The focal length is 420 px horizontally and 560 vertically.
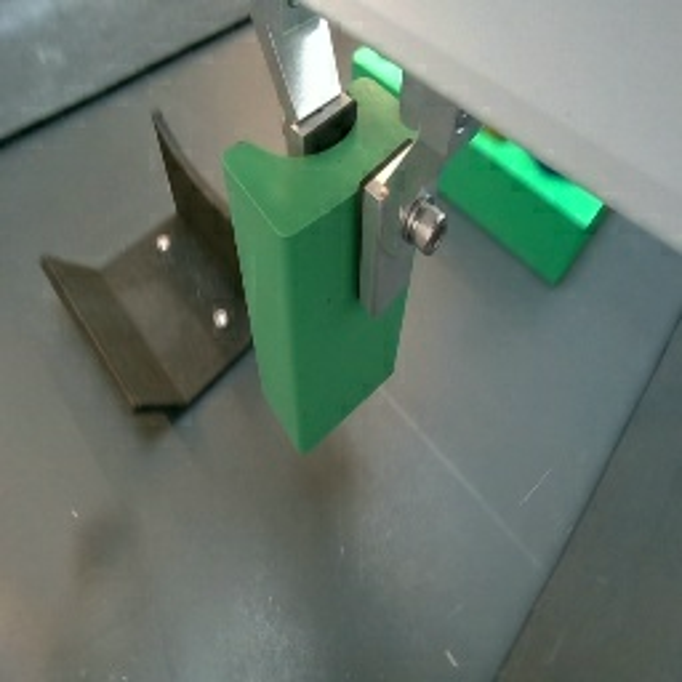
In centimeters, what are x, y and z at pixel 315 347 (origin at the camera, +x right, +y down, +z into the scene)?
(-0.7, 0.2, 15.7)

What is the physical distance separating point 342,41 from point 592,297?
1.135ft

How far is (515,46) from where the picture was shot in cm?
6.4

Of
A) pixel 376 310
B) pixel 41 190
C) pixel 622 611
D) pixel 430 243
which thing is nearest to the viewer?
pixel 430 243

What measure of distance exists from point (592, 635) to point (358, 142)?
0.660 ft

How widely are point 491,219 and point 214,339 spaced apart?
0.235 meters

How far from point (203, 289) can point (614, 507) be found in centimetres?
28.5

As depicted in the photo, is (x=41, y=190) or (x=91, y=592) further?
(x=41, y=190)

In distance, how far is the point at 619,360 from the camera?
0.301 m

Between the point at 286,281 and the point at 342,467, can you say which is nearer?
the point at 286,281

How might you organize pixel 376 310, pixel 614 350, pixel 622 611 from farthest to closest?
pixel 614 350 → pixel 622 611 → pixel 376 310

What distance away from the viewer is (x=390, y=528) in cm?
24.4

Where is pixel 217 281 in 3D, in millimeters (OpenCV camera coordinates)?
(-87, -34, 311)

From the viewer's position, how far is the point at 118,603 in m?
0.222

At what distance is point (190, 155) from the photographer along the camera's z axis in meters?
0.386

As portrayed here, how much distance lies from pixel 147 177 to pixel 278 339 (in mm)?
282

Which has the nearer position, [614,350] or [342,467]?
[342,467]

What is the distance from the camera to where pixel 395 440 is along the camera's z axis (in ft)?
0.882

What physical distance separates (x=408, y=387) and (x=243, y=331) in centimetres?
11.9

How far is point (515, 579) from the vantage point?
0.234 m

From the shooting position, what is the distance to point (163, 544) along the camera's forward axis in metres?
0.236

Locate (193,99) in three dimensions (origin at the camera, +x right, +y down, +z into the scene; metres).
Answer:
(-0.144, -0.186, 0.424)

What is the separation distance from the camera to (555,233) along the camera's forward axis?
1.015 ft
